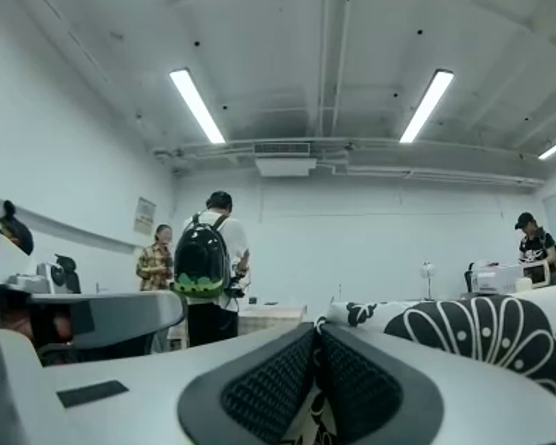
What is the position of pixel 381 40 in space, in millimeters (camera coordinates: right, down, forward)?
(1117, -2166, 1801)

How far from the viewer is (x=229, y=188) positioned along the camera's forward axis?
3.96 meters

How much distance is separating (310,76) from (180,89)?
1.53 m

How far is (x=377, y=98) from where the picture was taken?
8.786 feet

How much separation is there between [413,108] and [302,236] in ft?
9.47

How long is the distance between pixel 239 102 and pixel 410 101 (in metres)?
2.64

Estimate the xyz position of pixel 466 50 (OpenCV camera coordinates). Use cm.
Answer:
(227.3, -222.9, 153.5)

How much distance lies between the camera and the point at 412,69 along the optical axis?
208.6cm

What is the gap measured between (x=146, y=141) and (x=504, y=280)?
5007mm

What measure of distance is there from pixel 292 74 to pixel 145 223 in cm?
314.5

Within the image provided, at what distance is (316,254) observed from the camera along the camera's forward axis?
11.383 ft

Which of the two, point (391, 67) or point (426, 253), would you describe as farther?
point (426, 253)

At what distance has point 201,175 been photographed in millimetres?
4095

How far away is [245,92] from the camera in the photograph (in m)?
2.66

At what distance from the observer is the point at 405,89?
2.42 m

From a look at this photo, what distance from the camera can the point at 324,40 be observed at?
173.4 cm

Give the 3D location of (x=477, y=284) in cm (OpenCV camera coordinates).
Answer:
(188.2, 63.9, 145.4)

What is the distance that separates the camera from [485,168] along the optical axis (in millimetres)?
3065

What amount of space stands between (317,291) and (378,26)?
12.382 ft

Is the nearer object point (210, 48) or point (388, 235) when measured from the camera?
point (210, 48)

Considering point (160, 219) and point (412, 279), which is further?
point (160, 219)
